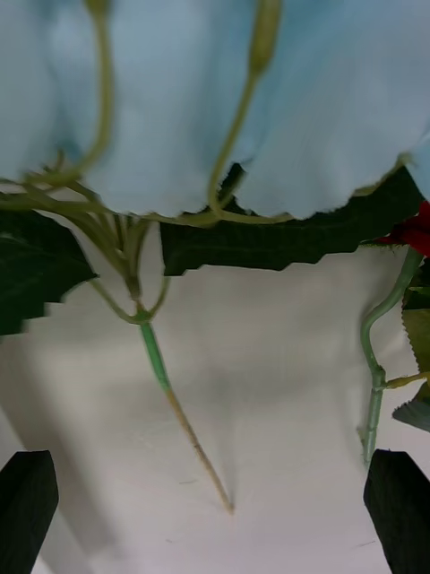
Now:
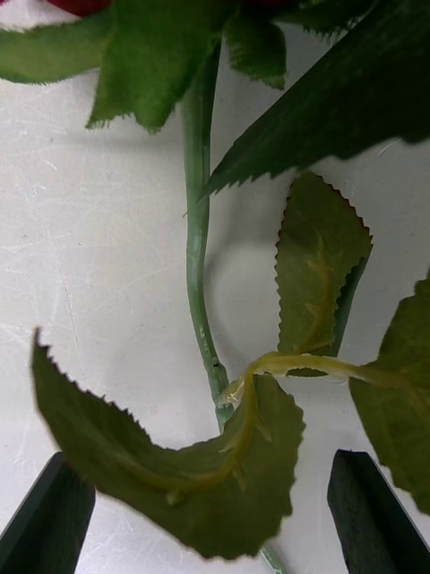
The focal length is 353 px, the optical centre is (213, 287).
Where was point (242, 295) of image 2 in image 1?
[381, 333]
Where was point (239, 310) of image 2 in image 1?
[379, 341]
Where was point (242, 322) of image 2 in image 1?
[379, 347]
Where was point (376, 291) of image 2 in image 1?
out of view
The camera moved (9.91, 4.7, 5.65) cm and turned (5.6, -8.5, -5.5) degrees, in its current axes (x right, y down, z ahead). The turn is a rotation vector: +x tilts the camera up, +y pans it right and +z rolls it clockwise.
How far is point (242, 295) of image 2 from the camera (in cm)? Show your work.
Match in image 1: (381, 333)
Lens distortion: small
Corrected for the turn = (381, 333) rotated by (-5.6, 8.5, 5.5) degrees = (447, 395)
Shift in x = 447 - 242 = 205 px
Pixels from centre = 447 - 213 = 234 px
Depth = (focal length * move right - pixels from centre * move ahead) / shift = (353 * 9.91 - 234 * 5.65) / 205 = (3498.23 - 1322.1) / 205 = 2176.13 / 205 = 10.6 cm
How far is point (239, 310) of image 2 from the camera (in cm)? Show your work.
Match in image 1: (379, 341)
Lens distortion: small
Corrected for the turn = (379, 341) rotated by (-5.6, 8.5, 5.5) degrees = (445, 404)
Shift in x = 445 - 239 = 206 px
Pixels from centre = 445 - 213 = 232 px
Depth = (focal length * move right - pixels from centre * move ahead) / shift = (353 * 9.91 - 232 * 5.65) / 206 = (3498.23 - 1310.8) / 206 = 2187.43 / 206 = 10.6 cm
